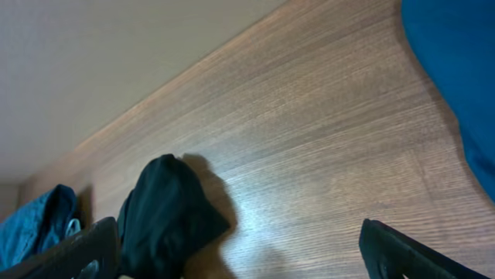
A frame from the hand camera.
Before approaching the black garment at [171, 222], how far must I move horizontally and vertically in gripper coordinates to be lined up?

You'd move 101 mm to the left and 172 mm down.

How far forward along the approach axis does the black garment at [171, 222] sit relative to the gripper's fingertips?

190 mm from the fingertips.

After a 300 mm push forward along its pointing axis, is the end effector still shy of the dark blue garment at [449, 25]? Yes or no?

no

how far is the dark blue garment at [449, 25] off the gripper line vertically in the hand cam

Jog 70 mm up.

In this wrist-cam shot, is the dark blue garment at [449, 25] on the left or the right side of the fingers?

Should be right.

